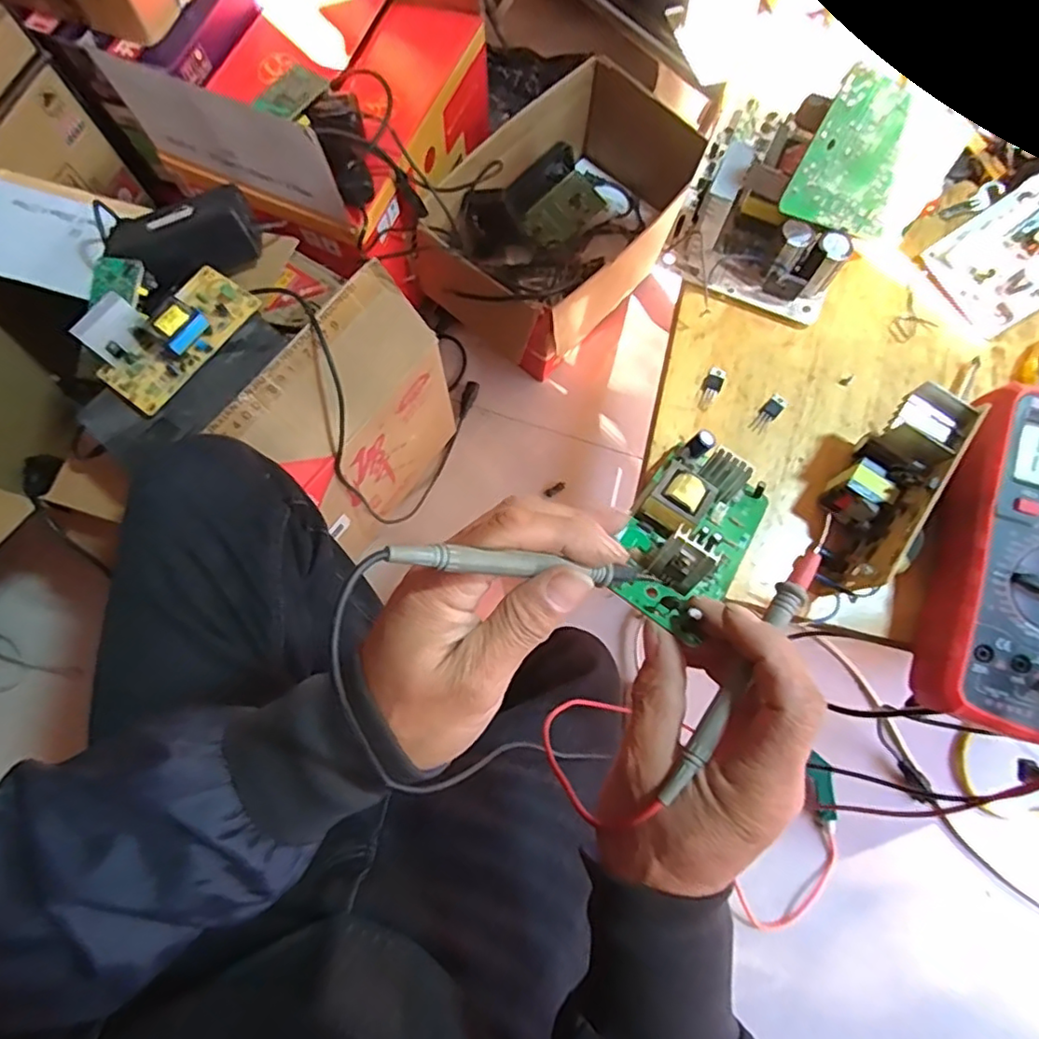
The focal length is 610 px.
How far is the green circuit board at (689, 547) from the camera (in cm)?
32.2
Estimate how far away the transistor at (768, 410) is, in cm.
38.4
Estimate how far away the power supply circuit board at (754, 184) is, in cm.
36.4
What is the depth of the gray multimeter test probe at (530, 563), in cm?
25.7
